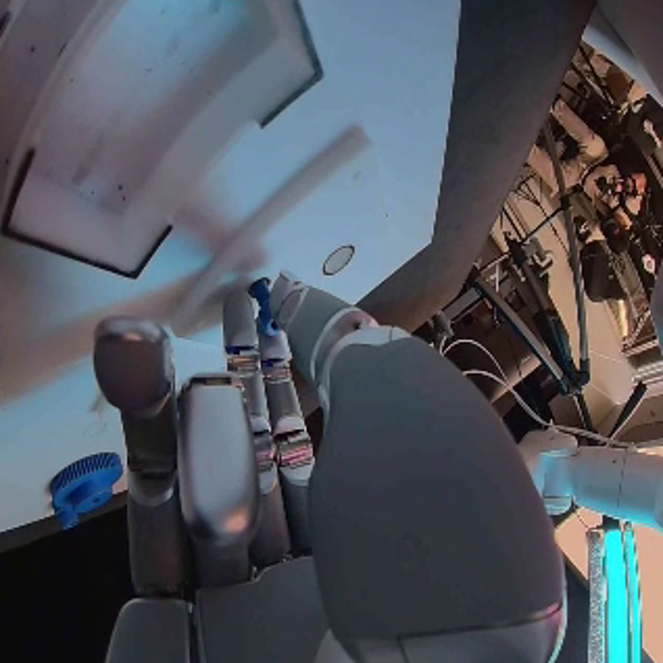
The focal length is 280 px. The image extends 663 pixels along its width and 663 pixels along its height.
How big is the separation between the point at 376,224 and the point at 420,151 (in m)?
0.045

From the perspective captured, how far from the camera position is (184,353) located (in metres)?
0.147

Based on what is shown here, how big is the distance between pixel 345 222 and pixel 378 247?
56 mm

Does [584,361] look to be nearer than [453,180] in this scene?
No

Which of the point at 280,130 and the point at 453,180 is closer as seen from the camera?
the point at 280,130

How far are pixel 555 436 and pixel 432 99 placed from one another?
0.494 m

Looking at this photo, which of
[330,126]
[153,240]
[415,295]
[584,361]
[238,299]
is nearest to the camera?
[153,240]

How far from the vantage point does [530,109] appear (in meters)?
0.160

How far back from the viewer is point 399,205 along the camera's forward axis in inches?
6.71

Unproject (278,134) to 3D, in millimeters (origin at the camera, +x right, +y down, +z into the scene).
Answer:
(-17, -53, 86)

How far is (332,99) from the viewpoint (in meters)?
0.088

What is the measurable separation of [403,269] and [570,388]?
590 mm

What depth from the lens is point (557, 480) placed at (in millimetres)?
346

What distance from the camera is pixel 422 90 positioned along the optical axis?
0.104 meters

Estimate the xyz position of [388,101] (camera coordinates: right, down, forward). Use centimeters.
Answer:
(2.2, -7.5, 10.1)

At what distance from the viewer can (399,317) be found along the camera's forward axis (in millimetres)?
439

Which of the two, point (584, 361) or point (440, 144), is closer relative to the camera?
point (440, 144)

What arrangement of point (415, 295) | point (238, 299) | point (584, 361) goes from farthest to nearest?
point (584, 361)
point (415, 295)
point (238, 299)

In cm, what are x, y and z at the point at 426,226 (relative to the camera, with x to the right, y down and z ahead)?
(7.7, -7.2, 22.3)

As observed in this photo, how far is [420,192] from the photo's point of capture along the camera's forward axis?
0.173 metres

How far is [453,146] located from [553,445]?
44.2 centimetres

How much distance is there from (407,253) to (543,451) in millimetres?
379

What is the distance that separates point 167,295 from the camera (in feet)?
0.362
